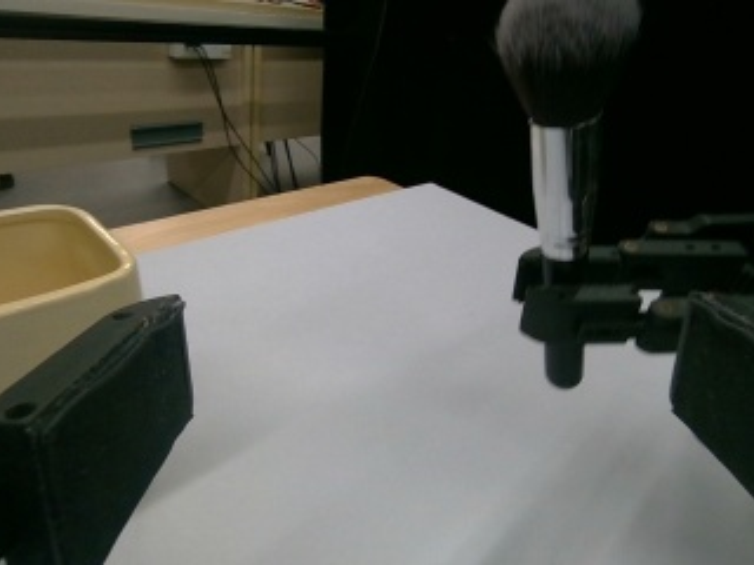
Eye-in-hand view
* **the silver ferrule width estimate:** 0.019 m
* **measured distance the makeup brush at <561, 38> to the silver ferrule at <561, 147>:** 0.034 m
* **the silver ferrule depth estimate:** 0.153 m
